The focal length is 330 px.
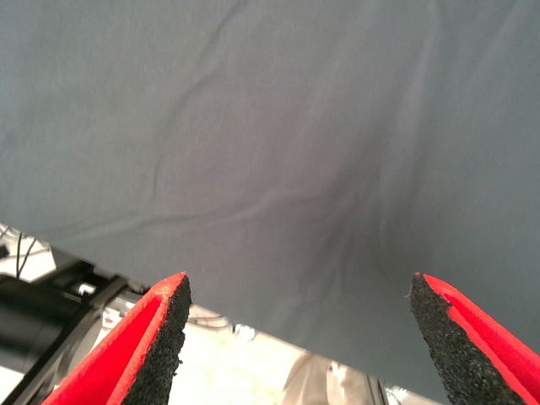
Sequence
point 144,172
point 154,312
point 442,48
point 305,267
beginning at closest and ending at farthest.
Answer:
point 154,312 < point 442,48 < point 144,172 < point 305,267

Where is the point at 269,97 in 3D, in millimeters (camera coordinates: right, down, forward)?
(-2, -75, 219)

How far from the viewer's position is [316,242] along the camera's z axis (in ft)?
0.835

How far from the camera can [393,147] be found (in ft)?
0.741

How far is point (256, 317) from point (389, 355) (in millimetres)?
123

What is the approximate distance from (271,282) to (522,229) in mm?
195

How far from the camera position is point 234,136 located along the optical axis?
230 mm

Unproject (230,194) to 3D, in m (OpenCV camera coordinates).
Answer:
(-0.031, -0.011, 0.245)

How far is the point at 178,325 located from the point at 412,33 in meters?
0.214

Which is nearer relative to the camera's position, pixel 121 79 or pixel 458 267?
pixel 121 79

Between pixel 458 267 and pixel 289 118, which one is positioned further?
pixel 458 267

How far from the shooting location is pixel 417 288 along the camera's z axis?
3.70 inches

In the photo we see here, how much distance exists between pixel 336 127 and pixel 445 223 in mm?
110

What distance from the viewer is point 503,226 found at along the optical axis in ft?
0.787

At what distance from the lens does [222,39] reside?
0.208 meters

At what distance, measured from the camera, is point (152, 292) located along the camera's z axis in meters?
0.083

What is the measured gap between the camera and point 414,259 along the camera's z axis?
0.254 m

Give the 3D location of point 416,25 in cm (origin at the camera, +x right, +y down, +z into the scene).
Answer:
(9.0, -11.4, 20.0)

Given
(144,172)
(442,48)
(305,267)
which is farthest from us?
(305,267)

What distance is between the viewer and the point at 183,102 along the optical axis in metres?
0.223

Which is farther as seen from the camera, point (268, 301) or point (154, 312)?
point (268, 301)

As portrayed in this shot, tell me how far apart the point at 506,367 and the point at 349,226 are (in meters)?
0.183

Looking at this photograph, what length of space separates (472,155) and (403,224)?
66 mm
